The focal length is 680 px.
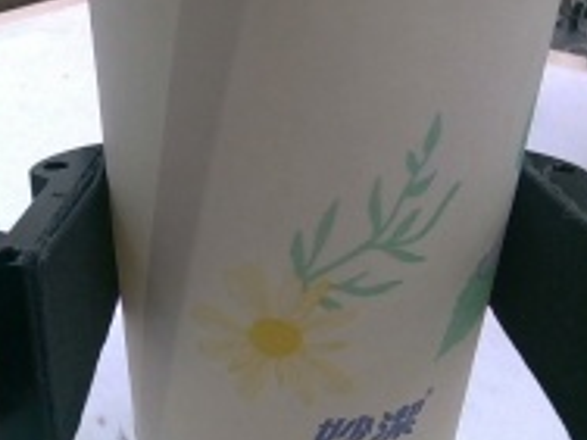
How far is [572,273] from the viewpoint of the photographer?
0.077m

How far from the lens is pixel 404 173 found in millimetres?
65

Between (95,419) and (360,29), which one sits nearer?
(360,29)

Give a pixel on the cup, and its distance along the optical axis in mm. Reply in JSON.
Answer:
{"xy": [313, 129], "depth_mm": 61}

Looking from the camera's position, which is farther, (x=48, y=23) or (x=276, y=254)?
(x=48, y=23)

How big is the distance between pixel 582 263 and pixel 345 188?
0.096 feet

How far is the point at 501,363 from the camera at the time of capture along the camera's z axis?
0.235 m

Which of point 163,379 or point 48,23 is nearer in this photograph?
point 163,379

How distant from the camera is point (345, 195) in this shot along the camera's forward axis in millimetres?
64

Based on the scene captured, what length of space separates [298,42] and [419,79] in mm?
12

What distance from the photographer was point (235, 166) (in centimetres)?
6.3

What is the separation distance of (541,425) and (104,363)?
135mm

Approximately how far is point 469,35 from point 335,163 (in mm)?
17

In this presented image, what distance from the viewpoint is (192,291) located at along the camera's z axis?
7.3 cm

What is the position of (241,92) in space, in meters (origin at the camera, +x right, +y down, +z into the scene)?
(-0.005, -0.011, 0.060)

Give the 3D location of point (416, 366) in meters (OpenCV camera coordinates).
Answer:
(0.014, 0.016, 0.079)

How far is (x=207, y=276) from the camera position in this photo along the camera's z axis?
0.232 feet

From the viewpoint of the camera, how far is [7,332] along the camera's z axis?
0.220ft
